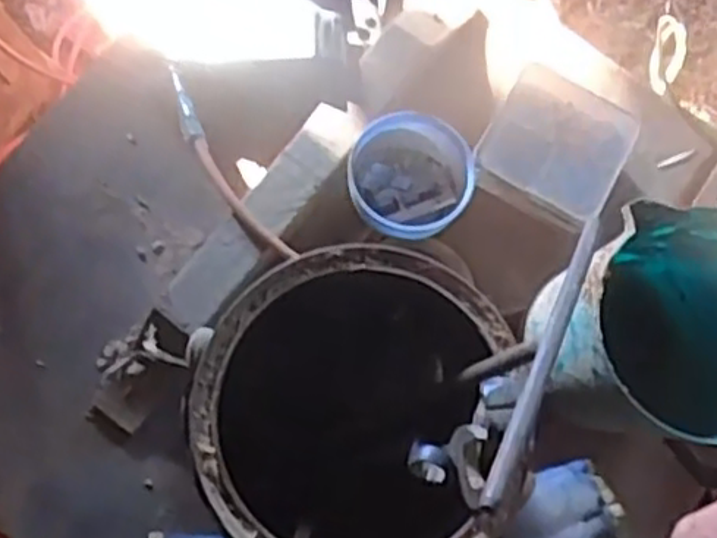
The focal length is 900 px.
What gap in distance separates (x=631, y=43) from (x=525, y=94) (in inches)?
24.56

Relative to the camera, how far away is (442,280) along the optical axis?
0.487m

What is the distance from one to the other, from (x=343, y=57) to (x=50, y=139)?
267 mm

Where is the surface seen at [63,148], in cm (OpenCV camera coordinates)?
(-25.4, -10.4, 77.6)

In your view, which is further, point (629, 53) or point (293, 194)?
point (629, 53)

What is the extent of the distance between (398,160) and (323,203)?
8.8 centimetres

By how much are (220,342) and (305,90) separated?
32.8 cm

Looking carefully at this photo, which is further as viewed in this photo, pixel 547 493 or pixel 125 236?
pixel 125 236

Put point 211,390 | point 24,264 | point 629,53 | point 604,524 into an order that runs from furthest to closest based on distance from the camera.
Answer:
point 629,53
point 24,264
point 604,524
point 211,390

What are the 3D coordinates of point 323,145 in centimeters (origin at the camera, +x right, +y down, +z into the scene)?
(-2.8, -9.8, 70.6)

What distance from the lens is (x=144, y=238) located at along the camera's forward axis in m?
0.739

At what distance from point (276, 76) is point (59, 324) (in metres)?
0.263

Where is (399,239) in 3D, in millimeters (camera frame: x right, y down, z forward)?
(32, -23, 700)

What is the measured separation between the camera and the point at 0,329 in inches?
27.96

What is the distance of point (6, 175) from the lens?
2.499 ft

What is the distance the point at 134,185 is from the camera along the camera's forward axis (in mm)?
755

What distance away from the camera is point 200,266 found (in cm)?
67.9

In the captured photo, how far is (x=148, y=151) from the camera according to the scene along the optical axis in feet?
2.516

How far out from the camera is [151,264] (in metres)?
0.733

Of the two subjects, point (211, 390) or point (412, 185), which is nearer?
point (211, 390)

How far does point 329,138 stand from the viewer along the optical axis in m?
0.708

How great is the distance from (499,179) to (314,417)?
0.235 metres

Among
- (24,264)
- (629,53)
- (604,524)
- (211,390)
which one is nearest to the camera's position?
(211,390)
